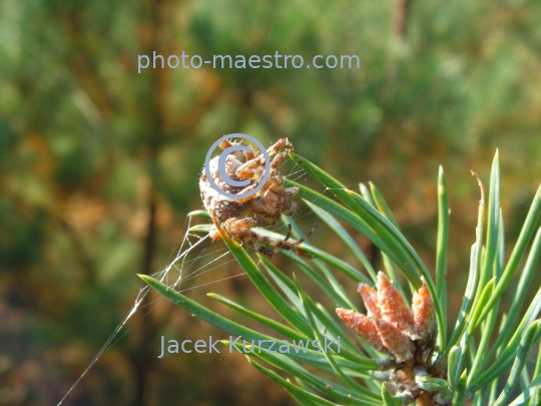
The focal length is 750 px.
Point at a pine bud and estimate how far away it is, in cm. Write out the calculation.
Pixel: (394, 307)
Opposite edges: (378, 273), (414, 339)
Apparent size = sqrt((414 - 378)^2 + (339 - 273)^2) = 75 px
Real size ≈ 1.1 cm
Depth = focal length * real size / apparent size = 750 * 1.1 / 75 = 11.0 cm
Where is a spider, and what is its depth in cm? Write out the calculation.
Pixel: (252, 204)
Opposite edges: (236, 142), (265, 255)
Apparent size = sqrt((265 - 236)^2 + (255 - 142)^2) = 117 px
Real size ≈ 1.6 cm
Depth = focal length * real size / apparent size = 750 * 1.6 / 117 = 10.3 cm
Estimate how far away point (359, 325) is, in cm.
10.7
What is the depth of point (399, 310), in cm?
10.6
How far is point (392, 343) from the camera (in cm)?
10.5
